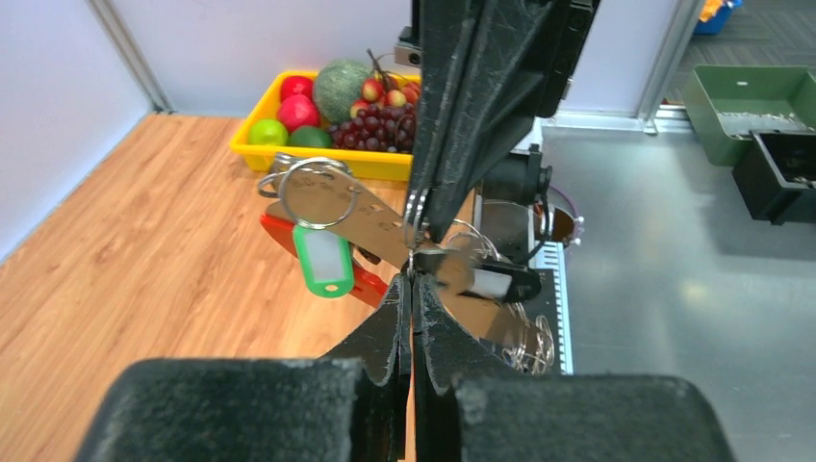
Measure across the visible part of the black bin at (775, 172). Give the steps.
Real size ≈ 13.7 cm
Edge pixels: (774, 131), (774, 223)
Size in pixels = 223 − 131 = 92 px
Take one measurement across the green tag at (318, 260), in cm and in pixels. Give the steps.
Real size ≈ 1.7 cm
Edge pixels: (301, 264), (350, 255)
Size in pixels = √((350 − 301)² + (264 − 255)²) = 50 px
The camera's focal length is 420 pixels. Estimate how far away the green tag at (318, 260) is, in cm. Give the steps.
Distance = focal length × real size / size in pixels = 420 × 1.7 / 50 = 14.3 cm
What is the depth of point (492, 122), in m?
0.143
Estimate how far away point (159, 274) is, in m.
0.601
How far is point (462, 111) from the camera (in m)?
0.131
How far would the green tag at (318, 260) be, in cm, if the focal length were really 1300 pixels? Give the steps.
Distance = focal length × real size / size in pixels = 1300 × 1.7 / 50 = 44.2 cm
